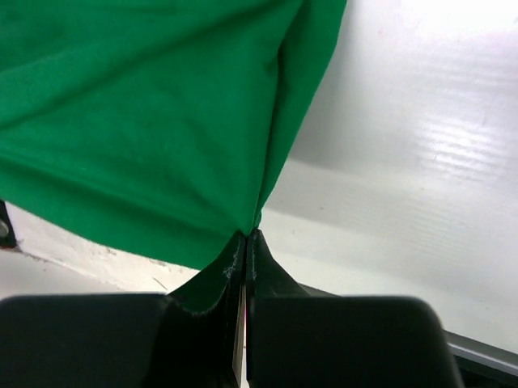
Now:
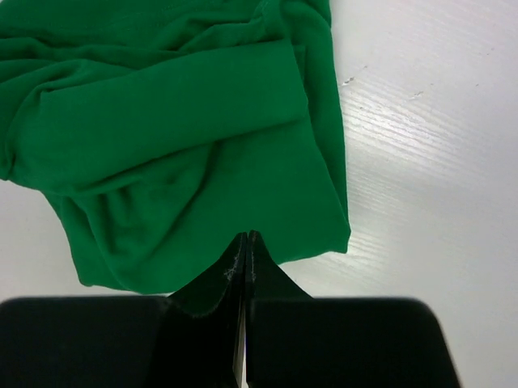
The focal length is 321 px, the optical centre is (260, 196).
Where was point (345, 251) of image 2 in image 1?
out of view
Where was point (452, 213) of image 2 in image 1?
out of view
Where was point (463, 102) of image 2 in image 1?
out of view
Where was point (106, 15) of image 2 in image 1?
out of view
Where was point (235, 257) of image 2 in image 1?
on the gripper
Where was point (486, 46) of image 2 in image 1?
out of view
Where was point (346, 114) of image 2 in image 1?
out of view
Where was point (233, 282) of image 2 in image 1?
on the gripper
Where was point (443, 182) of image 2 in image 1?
out of view
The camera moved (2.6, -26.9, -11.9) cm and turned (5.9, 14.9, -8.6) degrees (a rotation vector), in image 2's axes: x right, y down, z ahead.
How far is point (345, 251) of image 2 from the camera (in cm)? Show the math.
Match in image 1: out of view, so can't triangulate
Depth by eye ≈ 21.7 cm
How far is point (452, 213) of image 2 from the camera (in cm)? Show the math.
Match in image 1: out of view, so can't triangulate
Depth by eye ≈ 22.6 cm
